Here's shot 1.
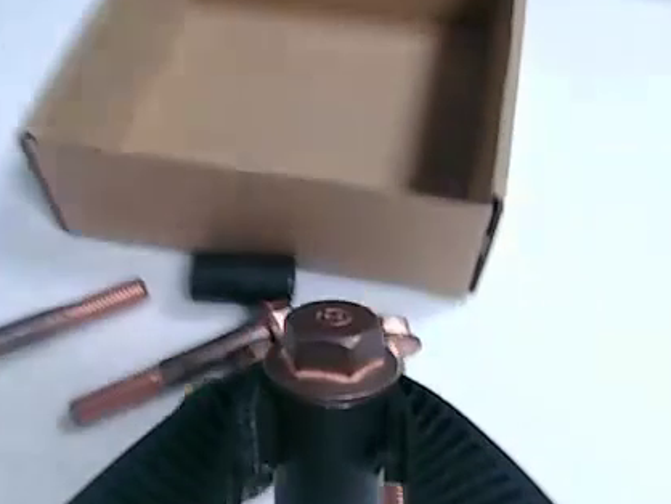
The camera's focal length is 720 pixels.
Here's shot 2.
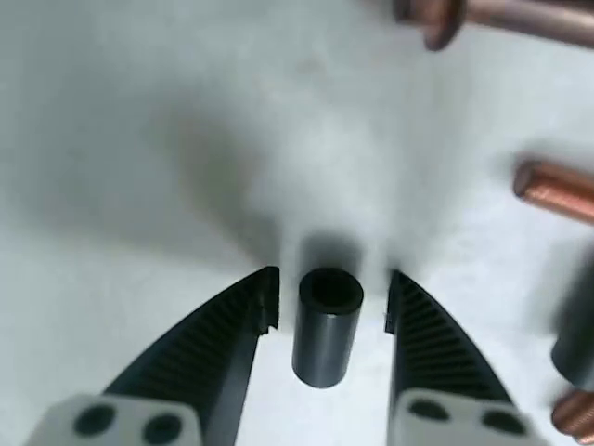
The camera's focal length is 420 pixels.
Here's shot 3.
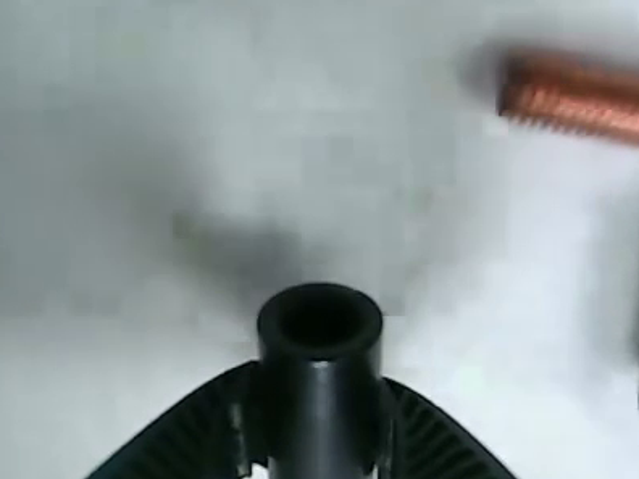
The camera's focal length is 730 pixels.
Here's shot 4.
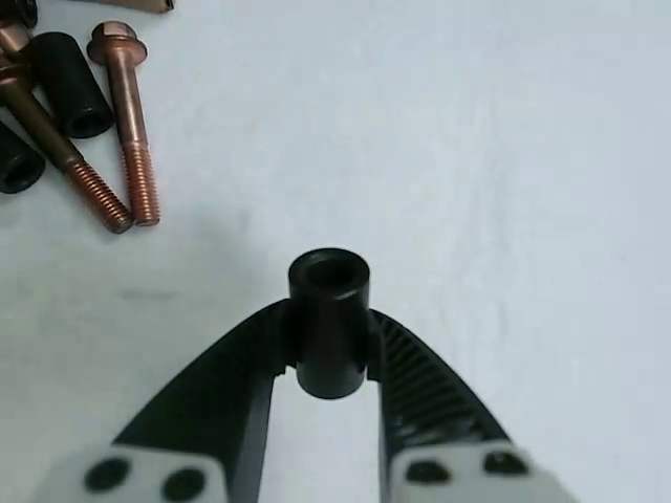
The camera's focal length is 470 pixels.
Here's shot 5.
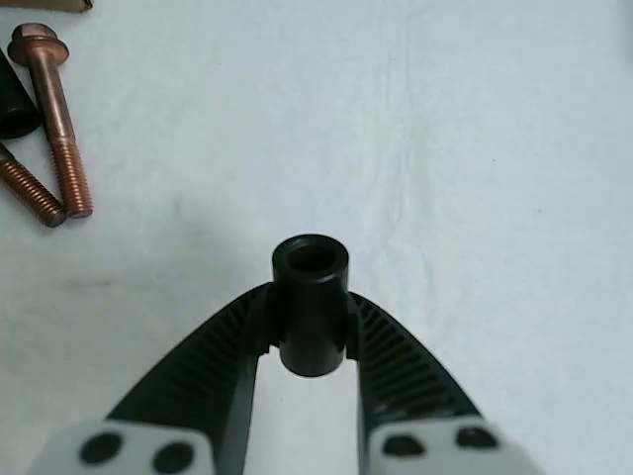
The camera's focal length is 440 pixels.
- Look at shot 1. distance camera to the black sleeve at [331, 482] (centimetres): 12
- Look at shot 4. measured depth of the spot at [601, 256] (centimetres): 19
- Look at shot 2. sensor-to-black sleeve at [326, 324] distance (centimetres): 12
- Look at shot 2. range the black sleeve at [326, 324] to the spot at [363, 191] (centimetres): 4
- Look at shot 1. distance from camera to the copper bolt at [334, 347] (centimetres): 11
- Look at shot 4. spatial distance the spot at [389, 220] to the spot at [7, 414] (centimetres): 15
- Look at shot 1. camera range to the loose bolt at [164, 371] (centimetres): 23
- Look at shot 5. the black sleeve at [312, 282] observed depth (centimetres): 11
